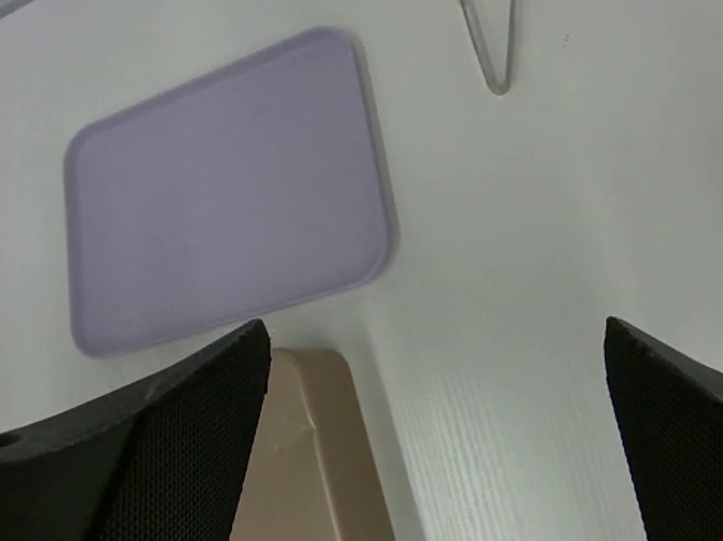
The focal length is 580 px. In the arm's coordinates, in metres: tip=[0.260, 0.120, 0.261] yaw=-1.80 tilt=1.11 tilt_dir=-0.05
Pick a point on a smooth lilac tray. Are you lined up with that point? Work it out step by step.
Smooth lilac tray: pixel (225, 203)
Where the gripper would land if it went straight down: (567, 365)
Offset right in the picture ≈ -0.281 m
Offset up in the picture ≈ 0.142 m
Picture right, in the arm's axes = (cos(yaw), sin(yaw)) = (cos(-1.80), sin(-1.80)) = (-0.227, -0.974)
Picture up, in the arm's axes = (-sin(yaw), cos(yaw)) = (0.974, -0.227)
Move = offset right * picture right + offset up * picture up = -0.281 * (-0.227, -0.974) + 0.142 * (0.974, -0.227) = (0.202, 0.241) m
Target = tip + move = (0.260, 0.120) + (0.202, 0.241) = (0.462, 0.361) m
Length of the move = sqrt(0.202^2 + 0.241^2) = 0.314 m
Lined up (within 0.02 m)? 0.314 >= 0.02, so no
